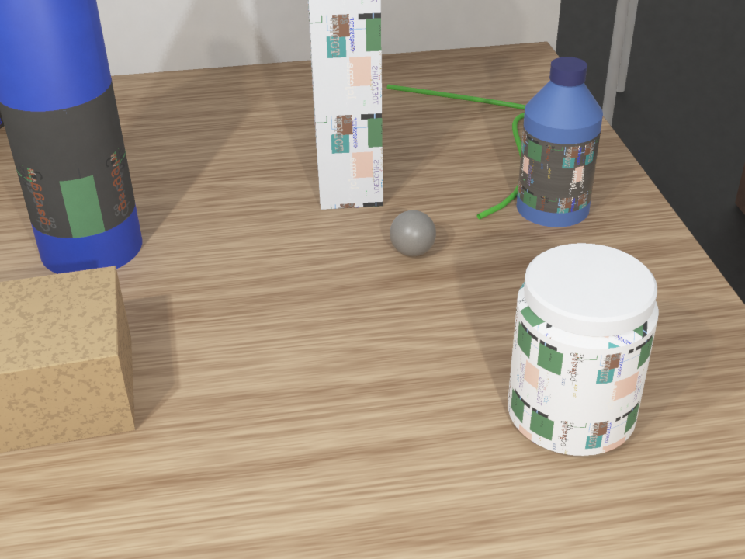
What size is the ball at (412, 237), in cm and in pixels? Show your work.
True size ≈ 3.9 cm
Opposite edges: (412, 210), (412, 256)
Size in pixels = 256 - 210 = 46 px
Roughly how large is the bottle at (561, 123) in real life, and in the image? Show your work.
True size ≈ 14.9 cm
Opposite edges: (551, 226), (569, 57)
Size in pixels = √((569 - 551)² + (226 - 57)²) = 170 px
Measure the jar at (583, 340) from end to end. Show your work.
True size ≈ 13.8 cm
Opposite edges: (573, 454), (593, 244)
Size in pixels = √((593 - 573)² + (454 - 244)²) = 211 px
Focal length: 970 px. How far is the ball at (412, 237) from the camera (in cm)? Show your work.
Depth = focal length × true size / size in pixels = 970 × 3.9 / 46 = 82.2 cm
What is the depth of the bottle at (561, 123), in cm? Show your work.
Depth = focal length × true size / size in pixels = 970 × 14.9 / 170 = 85.0 cm
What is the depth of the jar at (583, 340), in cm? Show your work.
Depth = focal length × true size / size in pixels = 970 × 13.8 / 211 = 63.4 cm
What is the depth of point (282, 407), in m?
0.688
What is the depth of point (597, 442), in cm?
63.3
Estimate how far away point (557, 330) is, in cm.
59.1
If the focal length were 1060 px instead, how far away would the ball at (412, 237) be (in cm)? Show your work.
Depth = focal length × true size / size in pixels = 1060 × 3.9 / 46 = 89.9 cm
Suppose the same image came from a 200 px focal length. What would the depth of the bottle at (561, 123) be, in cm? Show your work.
Depth = focal length × true size / size in pixels = 200 × 14.9 / 170 = 17.5 cm
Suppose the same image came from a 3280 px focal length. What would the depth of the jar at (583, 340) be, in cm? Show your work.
Depth = focal length × true size / size in pixels = 3280 × 13.8 / 211 = 214.5 cm
